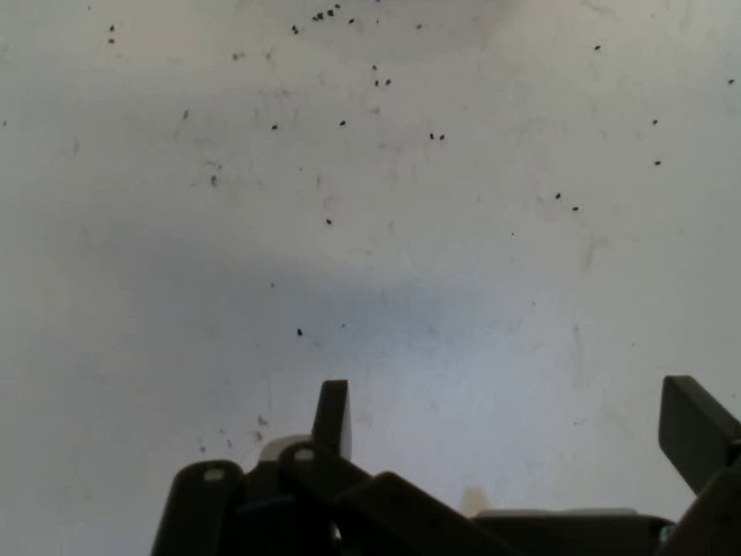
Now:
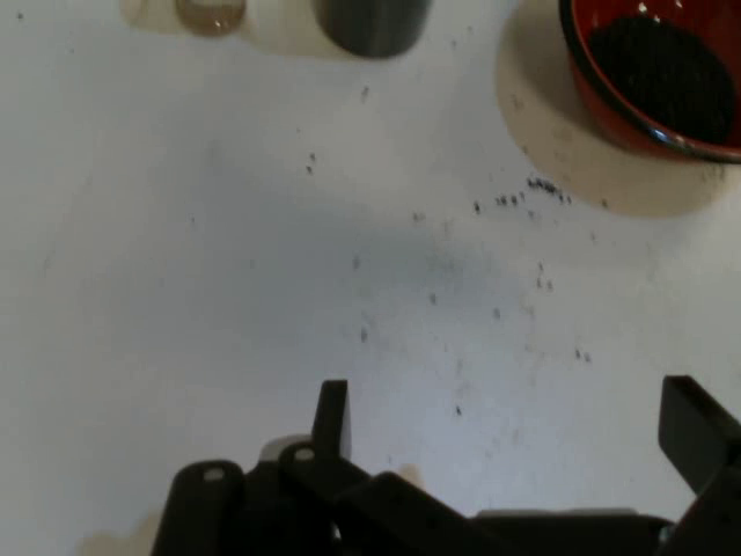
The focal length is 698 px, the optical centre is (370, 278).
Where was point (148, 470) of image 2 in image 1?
[30, 367]
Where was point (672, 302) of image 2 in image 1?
[511, 64]
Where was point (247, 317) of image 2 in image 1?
[88, 197]
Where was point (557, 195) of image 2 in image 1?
out of view
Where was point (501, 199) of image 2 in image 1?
[318, 14]
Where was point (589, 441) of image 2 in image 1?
[465, 213]
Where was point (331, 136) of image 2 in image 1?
[125, 0]
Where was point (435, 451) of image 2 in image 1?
[317, 266]
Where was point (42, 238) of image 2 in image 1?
out of view
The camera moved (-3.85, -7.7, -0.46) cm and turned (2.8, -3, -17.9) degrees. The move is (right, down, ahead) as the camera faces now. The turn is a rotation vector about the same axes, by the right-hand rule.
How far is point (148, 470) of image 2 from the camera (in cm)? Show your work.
Match in image 1: (30, 367)
Lens distortion: small
Corrected for the turn = (30, 367) rotated by (-2.8, 3, 17.9) degrees = (57, 297)
Shift in y = 297 - 470 = -173 px
Pixels from centre = 297 - 278 = 19 px
Depth = (focal length * move down - pixels from centre * move ahead) / shift = (698 * (-7.7) - 19 * (-0.46)) / (-173) = (-5374.6 - (-8.74)) / (-173) = -5365.86 / (-173) = 31.0 cm
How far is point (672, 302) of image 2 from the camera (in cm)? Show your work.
Match in image 1: (511, 64)
Lens distortion: small
Corrected for the turn = (511, 64) rotated by (-2.8, 3, 17.9) degrees = (601, 157)
Shift in y = 157 - 302 = -145 px
Pixels from centre = 157 - 278 = -121 px
Depth = (focal length * move down - pixels from centre * move ahead) / shift = (698 * (-7.7) - (-121) * (-0.46)) / (-145) = (-5374.6 - 55.66) / (-145) = -5430.26 / (-145) = 37.5 cm
